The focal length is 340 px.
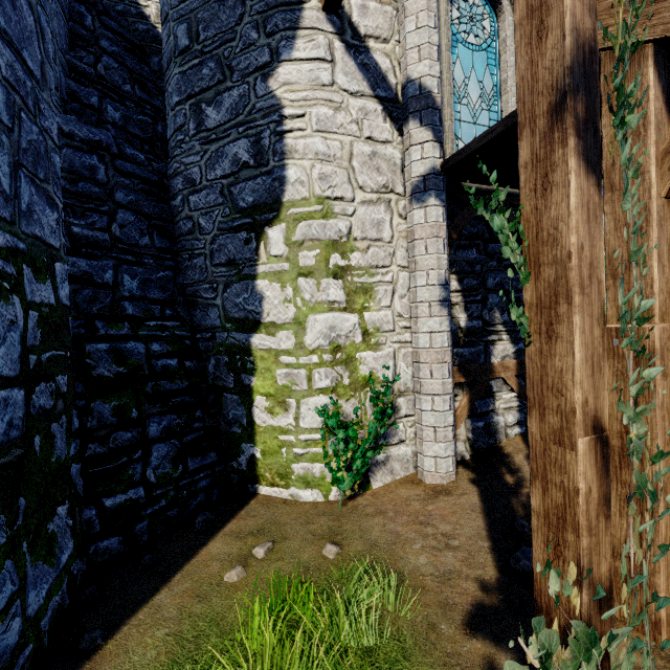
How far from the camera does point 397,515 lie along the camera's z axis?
4.73 m

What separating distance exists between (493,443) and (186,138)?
7.77 meters

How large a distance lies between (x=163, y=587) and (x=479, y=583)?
336cm

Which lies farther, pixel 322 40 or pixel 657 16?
pixel 322 40

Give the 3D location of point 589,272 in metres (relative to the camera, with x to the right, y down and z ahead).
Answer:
(1.43, -0.35, 1.88)

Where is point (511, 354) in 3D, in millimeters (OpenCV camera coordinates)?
(3382, 371, 6422)

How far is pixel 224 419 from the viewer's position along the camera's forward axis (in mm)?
5859

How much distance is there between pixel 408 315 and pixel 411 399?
4.72ft

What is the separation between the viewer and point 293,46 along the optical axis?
5098 mm

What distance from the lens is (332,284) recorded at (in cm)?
521

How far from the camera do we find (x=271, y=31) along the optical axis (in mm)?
5168

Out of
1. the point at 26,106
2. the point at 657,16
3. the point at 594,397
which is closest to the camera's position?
the point at 594,397

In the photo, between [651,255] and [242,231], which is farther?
[242,231]

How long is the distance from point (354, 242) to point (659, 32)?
3621 millimetres

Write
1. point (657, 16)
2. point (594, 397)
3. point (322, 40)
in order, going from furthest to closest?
point (322, 40) > point (657, 16) > point (594, 397)

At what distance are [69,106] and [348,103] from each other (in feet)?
15.3

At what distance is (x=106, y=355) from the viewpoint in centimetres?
467

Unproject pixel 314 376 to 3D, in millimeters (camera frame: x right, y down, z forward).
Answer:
(-318, 644, 5219)

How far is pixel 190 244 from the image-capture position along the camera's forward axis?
6.00 meters

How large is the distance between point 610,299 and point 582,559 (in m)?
2.18

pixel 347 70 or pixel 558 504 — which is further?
pixel 347 70

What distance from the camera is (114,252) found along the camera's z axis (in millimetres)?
5344

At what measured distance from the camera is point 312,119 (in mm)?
5105
